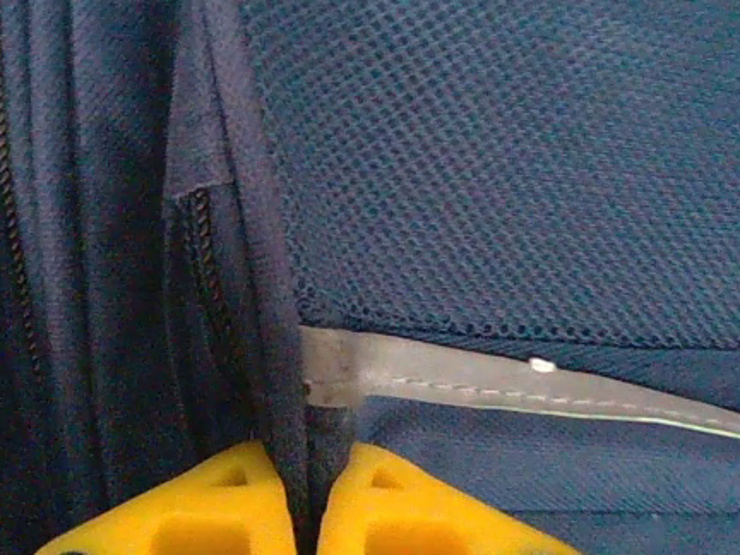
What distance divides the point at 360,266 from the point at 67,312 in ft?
0.133

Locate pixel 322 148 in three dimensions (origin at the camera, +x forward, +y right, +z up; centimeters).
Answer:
(9.0, -0.6, 1.8)

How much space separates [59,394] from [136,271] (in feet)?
0.067

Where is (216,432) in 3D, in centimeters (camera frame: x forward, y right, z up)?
(9.7, -2.2, -2.2)

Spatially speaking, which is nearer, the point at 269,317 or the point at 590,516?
the point at 269,317

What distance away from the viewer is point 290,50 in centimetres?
8.6

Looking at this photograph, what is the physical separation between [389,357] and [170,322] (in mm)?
32

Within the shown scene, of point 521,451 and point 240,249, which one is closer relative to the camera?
point 240,249

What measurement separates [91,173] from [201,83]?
0.020 meters

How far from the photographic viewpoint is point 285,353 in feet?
0.266

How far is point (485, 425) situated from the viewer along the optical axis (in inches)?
4.72

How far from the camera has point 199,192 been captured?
81 millimetres

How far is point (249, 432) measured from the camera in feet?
0.309

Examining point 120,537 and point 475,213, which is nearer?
point 120,537

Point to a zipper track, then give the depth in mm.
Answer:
(2, 165), 84 mm

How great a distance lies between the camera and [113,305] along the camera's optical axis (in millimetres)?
89

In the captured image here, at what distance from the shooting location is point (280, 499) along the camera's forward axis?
75 mm

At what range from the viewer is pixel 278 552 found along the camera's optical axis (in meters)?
0.065
